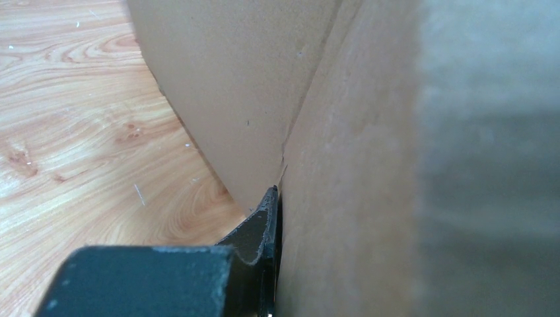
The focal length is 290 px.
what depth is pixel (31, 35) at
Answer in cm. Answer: That's 27.9 cm.
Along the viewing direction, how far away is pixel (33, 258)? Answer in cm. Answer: Roughly 22.5 cm from the viewpoint.
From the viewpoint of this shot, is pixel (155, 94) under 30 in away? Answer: Yes.
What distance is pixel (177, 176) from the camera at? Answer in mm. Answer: Somewhere near 296 mm.
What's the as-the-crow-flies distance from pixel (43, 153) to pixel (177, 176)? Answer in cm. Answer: 11.5 cm
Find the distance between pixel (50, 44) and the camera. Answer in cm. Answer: 28.4 cm from the camera.
